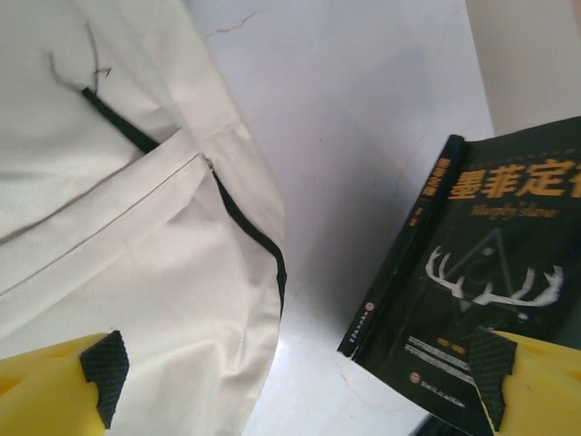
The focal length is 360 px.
**Question:** Which vertical line of a 3x3 composition grid lies farther from the bag at column 110, row 228: left or right?
**Answer:** Right

**Question:** After spinning the image half a turn, is the bag at column 110, row 228 on the left-hand side?
**Answer:** No

**Question:** Would the horizontal pixel coordinate of the centre be smaller than that of the black book at column 481, row 273?
**Answer:** Yes

